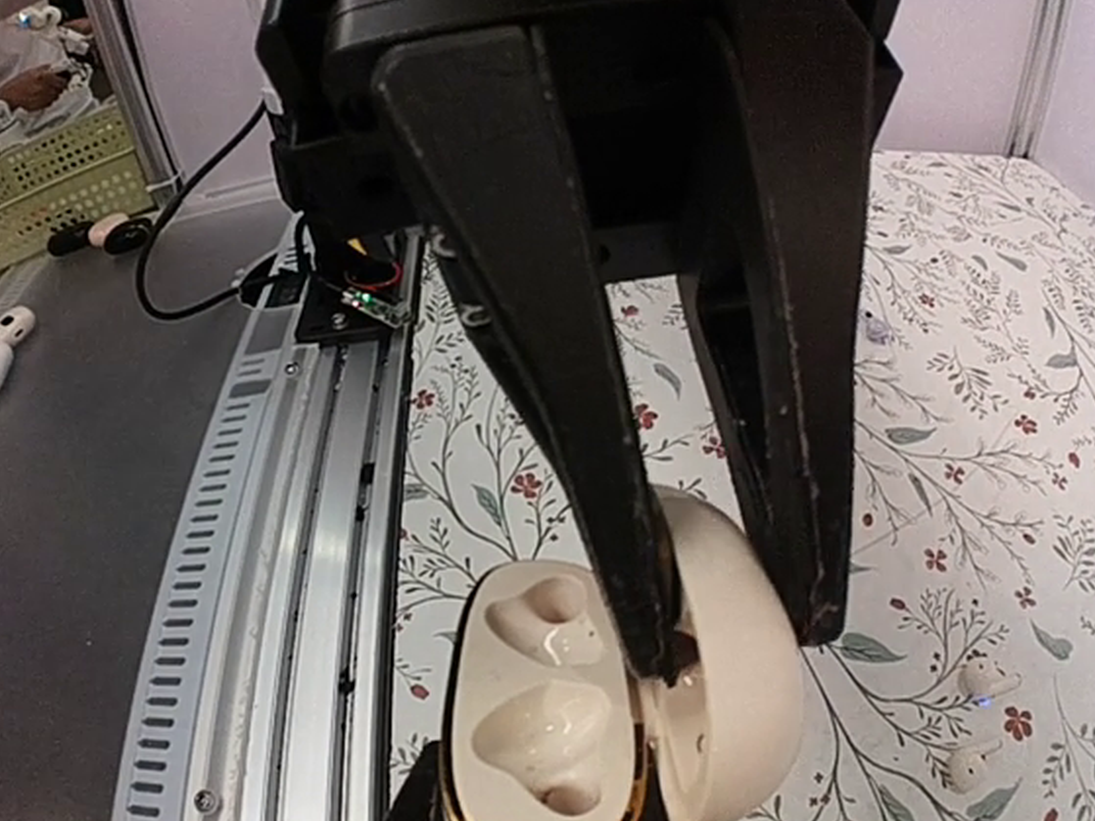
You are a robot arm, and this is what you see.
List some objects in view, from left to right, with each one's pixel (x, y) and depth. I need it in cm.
small white plastic piece: [551, 624], 9.1 cm
small white plastic piece: [966, 767], 21.3 cm
small white plastic piece: [982, 680], 23.8 cm

